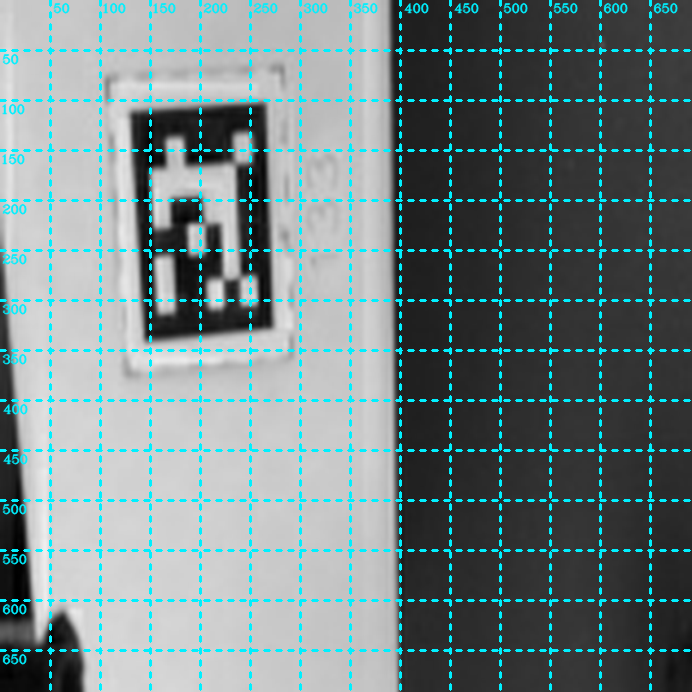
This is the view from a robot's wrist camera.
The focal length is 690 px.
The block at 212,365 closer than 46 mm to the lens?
no
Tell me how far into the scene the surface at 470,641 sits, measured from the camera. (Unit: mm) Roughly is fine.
154
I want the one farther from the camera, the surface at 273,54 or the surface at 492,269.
surface at 492,269
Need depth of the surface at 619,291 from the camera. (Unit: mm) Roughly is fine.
145
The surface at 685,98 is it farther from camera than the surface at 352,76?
yes
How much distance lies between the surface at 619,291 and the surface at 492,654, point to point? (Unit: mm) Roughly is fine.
52
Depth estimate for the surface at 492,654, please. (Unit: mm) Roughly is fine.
155
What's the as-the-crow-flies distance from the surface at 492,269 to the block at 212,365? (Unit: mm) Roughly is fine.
63
